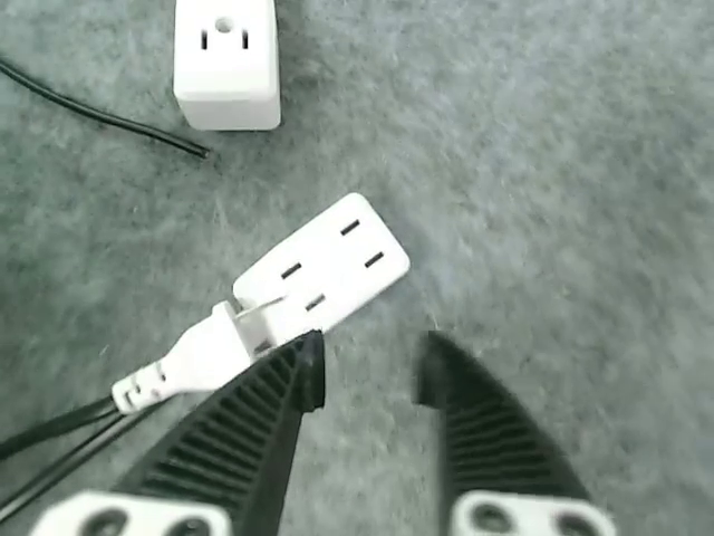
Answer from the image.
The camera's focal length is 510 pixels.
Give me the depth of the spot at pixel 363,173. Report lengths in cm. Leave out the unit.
18.8

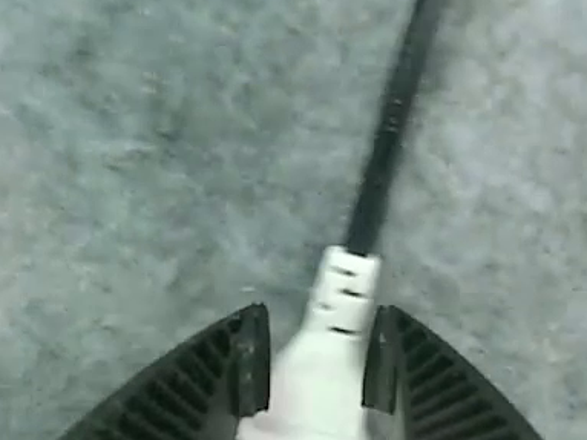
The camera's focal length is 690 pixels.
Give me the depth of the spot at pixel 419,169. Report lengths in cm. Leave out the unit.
13.8

